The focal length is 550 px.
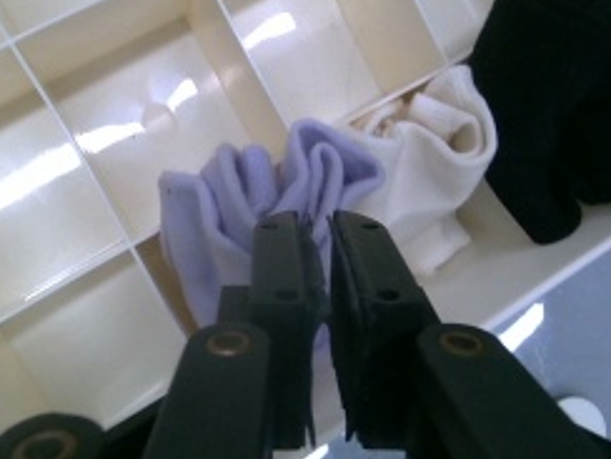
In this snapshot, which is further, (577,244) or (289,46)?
(289,46)

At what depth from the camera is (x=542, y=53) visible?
0.498 feet

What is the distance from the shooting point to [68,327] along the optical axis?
0.619ft

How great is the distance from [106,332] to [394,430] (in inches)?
5.51

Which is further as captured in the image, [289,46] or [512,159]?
[289,46]

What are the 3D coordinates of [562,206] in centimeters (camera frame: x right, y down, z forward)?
(8.0, -0.7, 17.6)

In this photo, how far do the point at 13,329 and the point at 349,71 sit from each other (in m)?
0.158

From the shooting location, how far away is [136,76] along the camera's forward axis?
192 millimetres

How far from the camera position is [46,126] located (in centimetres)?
18.4

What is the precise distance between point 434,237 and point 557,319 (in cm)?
9.2

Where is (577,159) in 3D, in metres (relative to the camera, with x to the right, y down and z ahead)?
(0.086, -0.022, 0.180)

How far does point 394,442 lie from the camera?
8.3 cm

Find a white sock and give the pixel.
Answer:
(434, 154)

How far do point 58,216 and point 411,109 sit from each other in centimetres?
12.6

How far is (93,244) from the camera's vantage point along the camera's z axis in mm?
190

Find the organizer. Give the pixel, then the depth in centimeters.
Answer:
[43,161], 18.4 centimeters

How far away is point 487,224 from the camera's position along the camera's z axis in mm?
198

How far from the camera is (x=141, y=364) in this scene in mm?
197

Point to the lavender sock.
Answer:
[244,189]
